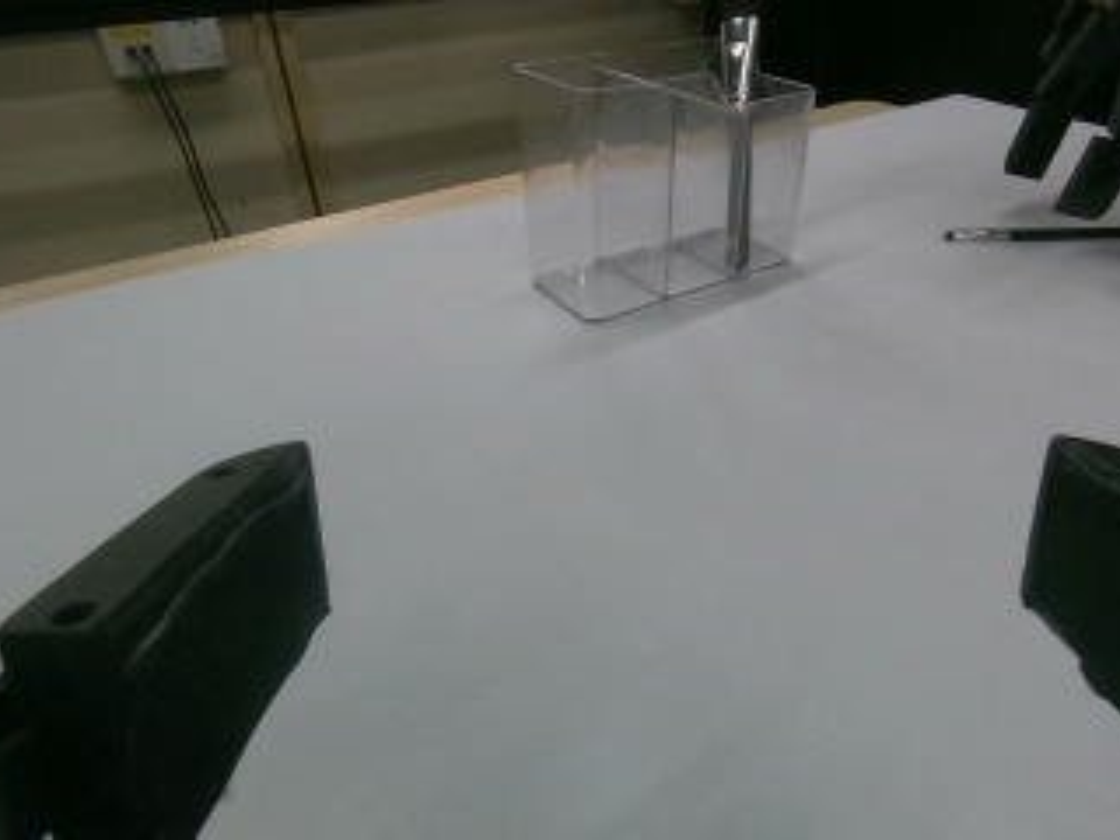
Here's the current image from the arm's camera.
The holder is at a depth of 31.5 centimetres.
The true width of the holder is 13.0 centimetres.
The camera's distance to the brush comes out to 41.2 centimetres.
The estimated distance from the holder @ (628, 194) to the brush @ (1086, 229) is 27.2 centimetres.
